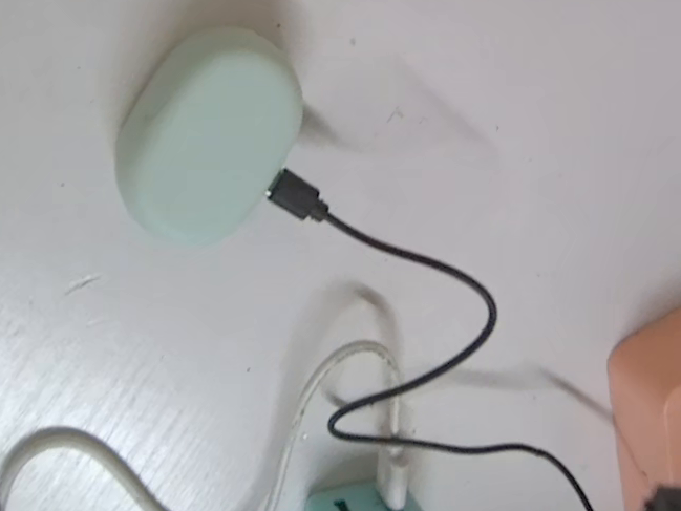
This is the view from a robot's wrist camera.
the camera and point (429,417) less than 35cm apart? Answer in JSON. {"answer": true}
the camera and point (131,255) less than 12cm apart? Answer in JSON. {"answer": false}
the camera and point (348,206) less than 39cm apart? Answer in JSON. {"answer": true}
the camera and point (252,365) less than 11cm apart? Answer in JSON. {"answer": false}
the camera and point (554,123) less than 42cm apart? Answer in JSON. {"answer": true}
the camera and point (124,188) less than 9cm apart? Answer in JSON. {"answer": false}
